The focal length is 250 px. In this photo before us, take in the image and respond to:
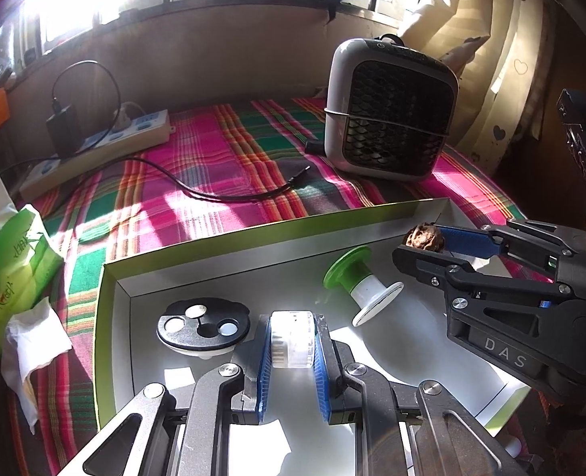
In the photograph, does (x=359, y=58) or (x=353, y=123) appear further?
(x=353, y=123)

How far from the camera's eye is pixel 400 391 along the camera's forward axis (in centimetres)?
6.4

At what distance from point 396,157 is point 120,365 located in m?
0.251

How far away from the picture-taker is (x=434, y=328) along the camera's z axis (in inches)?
5.07

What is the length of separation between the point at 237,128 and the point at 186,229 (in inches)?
7.35

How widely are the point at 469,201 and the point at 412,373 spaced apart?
0.728ft

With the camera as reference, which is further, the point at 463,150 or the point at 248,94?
the point at 463,150

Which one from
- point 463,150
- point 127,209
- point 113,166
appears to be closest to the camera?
point 127,209

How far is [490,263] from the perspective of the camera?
5.29 inches

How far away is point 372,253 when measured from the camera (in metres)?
0.163

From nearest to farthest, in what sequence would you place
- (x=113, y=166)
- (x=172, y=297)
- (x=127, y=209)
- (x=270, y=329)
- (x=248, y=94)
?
1. (x=270, y=329)
2. (x=172, y=297)
3. (x=127, y=209)
4. (x=113, y=166)
5. (x=248, y=94)

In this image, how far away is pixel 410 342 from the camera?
0.403 feet

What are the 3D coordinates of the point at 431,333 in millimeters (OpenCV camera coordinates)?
(86, 57, 126)

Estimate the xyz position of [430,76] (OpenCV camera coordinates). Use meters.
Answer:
(0.111, -0.134, 0.147)

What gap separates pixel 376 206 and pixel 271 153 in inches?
5.72

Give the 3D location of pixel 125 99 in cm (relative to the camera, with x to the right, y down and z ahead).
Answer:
(-30.0, -26.0, 32.0)

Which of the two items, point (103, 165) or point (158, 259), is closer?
point (158, 259)

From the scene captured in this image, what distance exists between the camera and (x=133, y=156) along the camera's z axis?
245 millimetres

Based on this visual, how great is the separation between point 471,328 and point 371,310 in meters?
0.049

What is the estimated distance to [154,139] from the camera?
256 mm

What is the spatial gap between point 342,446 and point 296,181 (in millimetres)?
197

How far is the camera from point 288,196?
0.199 meters

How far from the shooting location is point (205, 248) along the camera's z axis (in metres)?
0.123
